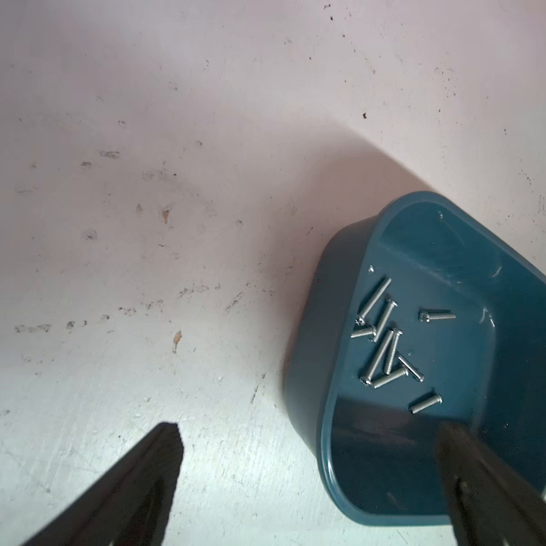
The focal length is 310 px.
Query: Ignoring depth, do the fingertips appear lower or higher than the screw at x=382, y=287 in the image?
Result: The fingertips are lower in the image.
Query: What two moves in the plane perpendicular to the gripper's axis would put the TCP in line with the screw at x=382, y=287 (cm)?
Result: It's 5.9 centimetres to the right and 2.9 centimetres down.
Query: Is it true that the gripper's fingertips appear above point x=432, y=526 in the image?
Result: Yes.
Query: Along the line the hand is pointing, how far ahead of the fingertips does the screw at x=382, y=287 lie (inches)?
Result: 5.5 inches in the pointing direction.
